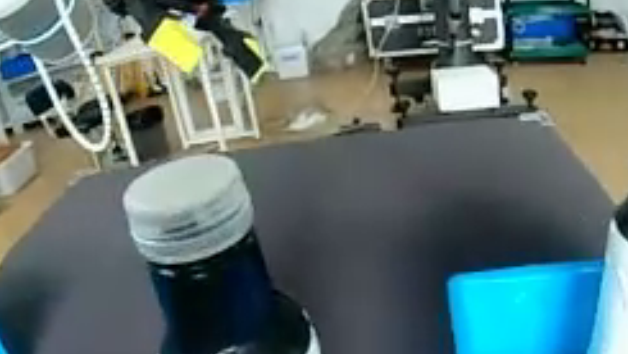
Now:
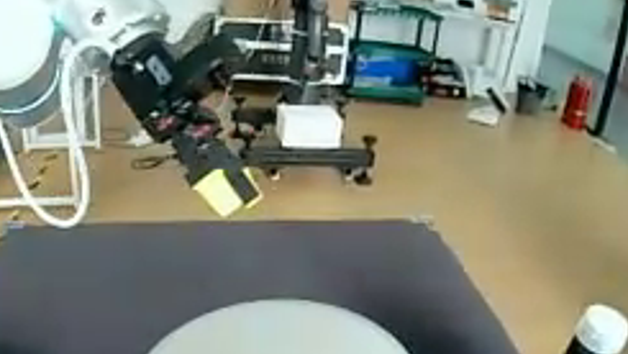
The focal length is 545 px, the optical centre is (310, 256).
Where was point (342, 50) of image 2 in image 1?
[494, 13]
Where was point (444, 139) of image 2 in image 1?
[613, 93]
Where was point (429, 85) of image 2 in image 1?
[593, 41]
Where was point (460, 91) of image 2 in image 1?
[624, 43]
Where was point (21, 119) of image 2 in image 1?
[42, 52]
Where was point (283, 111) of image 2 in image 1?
[436, 76]
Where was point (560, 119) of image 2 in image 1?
out of view
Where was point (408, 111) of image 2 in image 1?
[574, 69]
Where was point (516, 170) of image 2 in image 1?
out of view
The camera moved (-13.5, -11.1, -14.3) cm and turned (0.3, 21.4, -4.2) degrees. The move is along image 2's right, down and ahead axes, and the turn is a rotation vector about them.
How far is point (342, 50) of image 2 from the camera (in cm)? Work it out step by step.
In image 1: (494, 13)
Lens distortion: too large to triangulate
Depth by eye: about 358.1 cm
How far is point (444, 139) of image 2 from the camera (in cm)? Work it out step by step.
In image 1: (613, 93)
Lens distortion: too large to triangulate
Depth by eye: about 341.3 cm
